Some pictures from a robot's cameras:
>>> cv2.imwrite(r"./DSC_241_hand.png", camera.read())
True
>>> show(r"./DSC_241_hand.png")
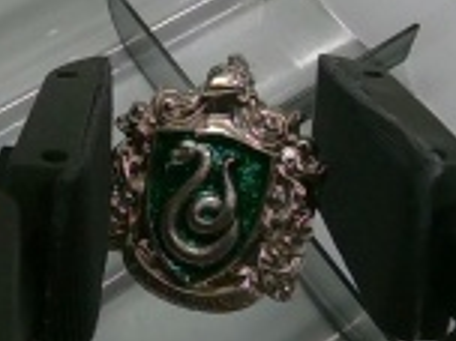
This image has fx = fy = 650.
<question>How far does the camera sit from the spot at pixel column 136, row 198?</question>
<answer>Roughly 3.6 inches from the viewpoint.</answer>
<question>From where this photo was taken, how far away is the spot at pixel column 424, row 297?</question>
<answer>It's 3.2 inches away.</answer>
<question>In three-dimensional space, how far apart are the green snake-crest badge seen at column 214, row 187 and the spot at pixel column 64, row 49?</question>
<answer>They're about 4.8 inches apart.</answer>
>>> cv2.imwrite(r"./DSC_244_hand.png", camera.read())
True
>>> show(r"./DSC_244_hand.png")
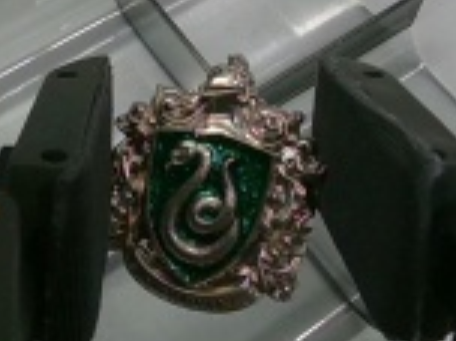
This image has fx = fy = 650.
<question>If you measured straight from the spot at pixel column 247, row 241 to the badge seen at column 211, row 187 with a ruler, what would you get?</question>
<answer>Roughly 0.3 inches in a straight line.</answer>
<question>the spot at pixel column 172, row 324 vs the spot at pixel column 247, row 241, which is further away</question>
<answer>My answer is the spot at pixel column 172, row 324.</answer>
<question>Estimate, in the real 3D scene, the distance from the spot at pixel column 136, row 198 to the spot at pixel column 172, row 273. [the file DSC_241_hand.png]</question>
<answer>Best guess: 0.5 inches.</answer>
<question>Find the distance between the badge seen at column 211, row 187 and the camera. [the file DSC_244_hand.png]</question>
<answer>The depth is 3.5 inches.</answer>
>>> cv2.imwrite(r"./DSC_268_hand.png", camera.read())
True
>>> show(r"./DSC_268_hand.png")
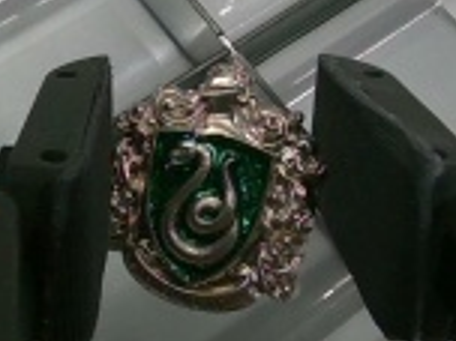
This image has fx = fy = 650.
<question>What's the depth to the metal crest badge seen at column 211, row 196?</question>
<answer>3.5 inches or so.</answer>
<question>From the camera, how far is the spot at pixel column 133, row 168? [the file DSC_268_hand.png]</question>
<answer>Maybe 3.7 inches.</answer>
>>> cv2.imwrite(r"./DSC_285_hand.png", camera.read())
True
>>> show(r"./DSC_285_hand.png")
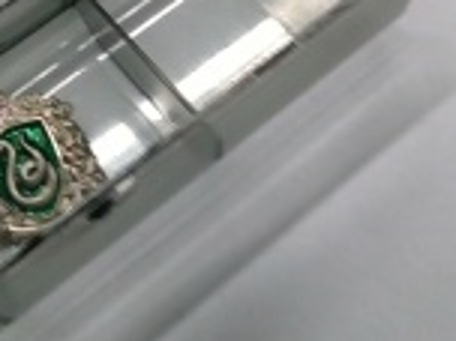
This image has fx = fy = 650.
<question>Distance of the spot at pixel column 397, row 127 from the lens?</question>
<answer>6.8 inches.</answer>
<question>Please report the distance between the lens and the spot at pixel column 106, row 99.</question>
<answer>6.8 inches or so.</answer>
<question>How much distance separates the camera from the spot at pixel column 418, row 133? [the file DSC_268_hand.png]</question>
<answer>The camera is 3.3 inches from the spot at pixel column 418, row 133.</answer>
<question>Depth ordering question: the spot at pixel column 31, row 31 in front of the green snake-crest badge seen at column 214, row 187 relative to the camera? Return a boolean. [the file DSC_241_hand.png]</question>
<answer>False</answer>
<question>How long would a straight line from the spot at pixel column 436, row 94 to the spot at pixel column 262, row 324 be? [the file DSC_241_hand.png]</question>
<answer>About 3.1 inches, straight-line.</answer>
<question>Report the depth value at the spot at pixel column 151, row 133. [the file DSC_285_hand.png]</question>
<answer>Close to 6.7 inches.</answer>
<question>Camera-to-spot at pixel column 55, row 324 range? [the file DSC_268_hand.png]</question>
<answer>The depth is 3.1 inches.</answer>
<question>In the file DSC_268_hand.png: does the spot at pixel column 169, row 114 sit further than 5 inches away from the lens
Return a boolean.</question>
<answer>False</answer>
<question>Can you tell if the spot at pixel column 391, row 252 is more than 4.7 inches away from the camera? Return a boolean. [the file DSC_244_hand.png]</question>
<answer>False</answer>
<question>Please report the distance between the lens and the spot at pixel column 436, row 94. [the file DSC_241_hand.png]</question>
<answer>The depth is 7.3 inches.</answer>
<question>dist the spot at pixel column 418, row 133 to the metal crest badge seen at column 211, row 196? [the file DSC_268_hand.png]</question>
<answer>Around 1.1 inches.</answer>
